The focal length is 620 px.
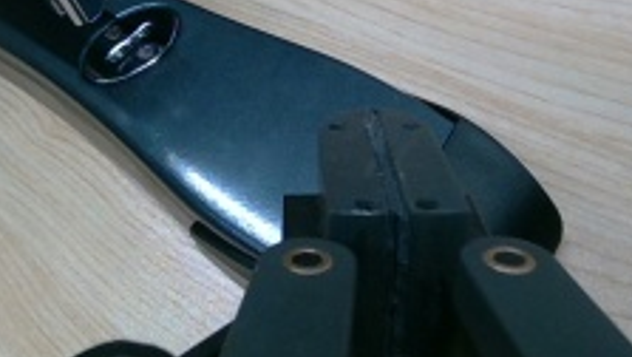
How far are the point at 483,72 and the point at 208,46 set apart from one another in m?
0.067

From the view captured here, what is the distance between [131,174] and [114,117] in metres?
0.016

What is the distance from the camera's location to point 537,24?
0.151 meters

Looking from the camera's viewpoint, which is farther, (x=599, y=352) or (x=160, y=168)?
(x=160, y=168)

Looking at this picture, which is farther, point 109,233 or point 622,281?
point 109,233

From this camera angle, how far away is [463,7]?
0.159 meters

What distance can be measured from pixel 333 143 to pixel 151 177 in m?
0.063

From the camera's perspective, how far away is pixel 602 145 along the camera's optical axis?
0.129m

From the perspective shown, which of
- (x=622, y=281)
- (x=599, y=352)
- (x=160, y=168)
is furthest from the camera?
(x=160, y=168)

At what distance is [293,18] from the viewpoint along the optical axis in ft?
0.560

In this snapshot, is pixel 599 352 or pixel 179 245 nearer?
pixel 599 352

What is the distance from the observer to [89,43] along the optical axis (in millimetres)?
156

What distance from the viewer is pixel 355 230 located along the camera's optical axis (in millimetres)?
75

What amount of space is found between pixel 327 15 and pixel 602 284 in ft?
0.320

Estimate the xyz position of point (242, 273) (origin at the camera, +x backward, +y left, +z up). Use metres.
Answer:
(-0.127, 0.015, -0.019)

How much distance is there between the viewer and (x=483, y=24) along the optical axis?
0.155 metres

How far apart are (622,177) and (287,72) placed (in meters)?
0.074

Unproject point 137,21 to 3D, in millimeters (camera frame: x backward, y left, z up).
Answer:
(-159, 47, 42)

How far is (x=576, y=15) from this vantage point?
0.492 ft

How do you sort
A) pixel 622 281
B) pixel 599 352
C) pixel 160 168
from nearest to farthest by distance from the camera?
1. pixel 599 352
2. pixel 622 281
3. pixel 160 168

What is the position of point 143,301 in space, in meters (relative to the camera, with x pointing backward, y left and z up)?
(-0.132, 0.036, -0.025)

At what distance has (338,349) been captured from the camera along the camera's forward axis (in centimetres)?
5.8

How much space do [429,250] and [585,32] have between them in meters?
0.099
